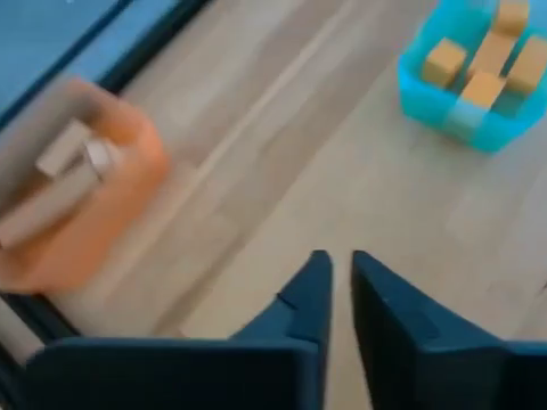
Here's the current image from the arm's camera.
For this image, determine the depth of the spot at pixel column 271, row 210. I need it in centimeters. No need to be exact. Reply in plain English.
The camera sees the spot at pixel column 271, row 210 at a depth of 36 cm.
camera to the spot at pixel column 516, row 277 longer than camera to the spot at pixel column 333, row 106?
no
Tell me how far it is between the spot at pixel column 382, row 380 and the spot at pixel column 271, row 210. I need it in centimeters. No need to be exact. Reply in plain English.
The spot at pixel column 382, row 380 and the spot at pixel column 271, row 210 are 29 cm apart.
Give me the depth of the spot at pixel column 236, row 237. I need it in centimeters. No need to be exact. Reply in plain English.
The spot at pixel column 236, row 237 sits 35 cm from the camera.
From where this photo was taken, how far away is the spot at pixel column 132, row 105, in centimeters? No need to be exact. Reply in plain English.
Along the camera's viewing axis, the spot at pixel column 132, row 105 is 42 cm out.
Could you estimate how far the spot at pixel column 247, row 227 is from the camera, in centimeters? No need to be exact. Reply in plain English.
The estimated depth of the spot at pixel column 247, row 227 from the camera is 35 cm.
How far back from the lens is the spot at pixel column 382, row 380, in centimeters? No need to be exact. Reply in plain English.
The depth at the spot at pixel column 382, row 380 is 7 cm.
